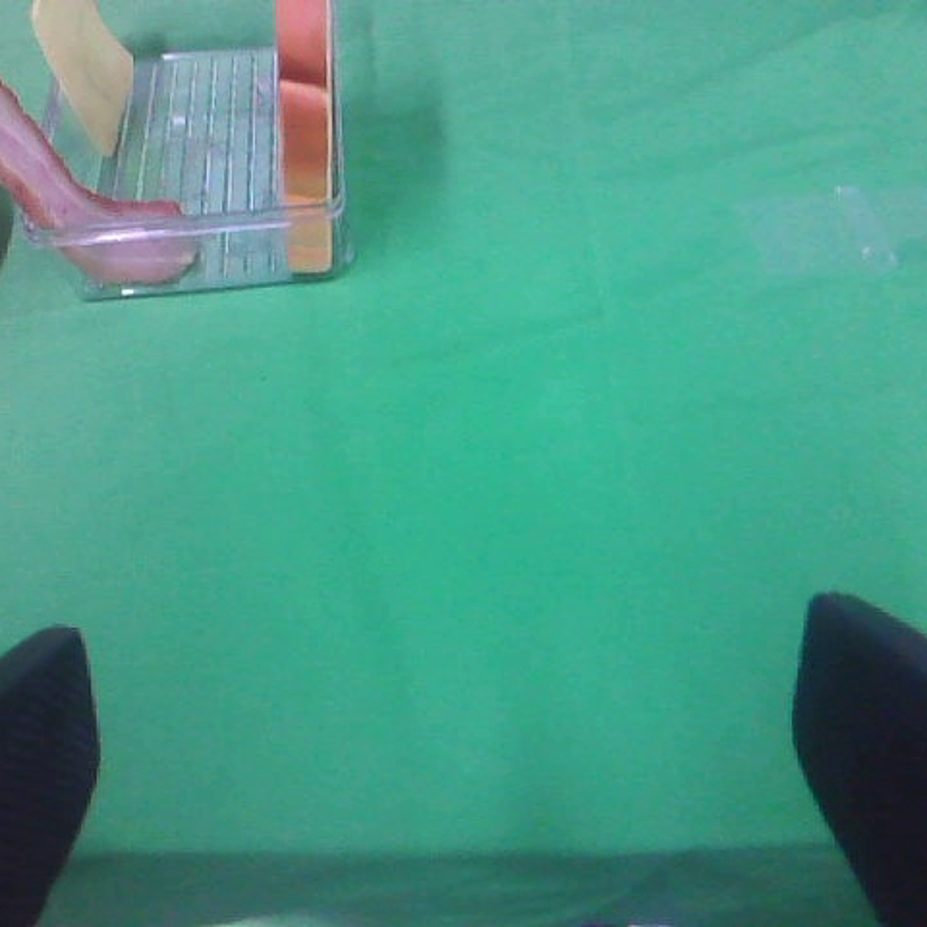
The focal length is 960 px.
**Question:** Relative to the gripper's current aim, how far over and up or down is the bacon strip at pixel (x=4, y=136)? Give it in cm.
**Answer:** Shift it 15.9 cm left and 4.3 cm up.

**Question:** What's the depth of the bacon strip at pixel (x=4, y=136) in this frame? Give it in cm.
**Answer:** The camera is 38.2 cm from the bacon strip at pixel (x=4, y=136).

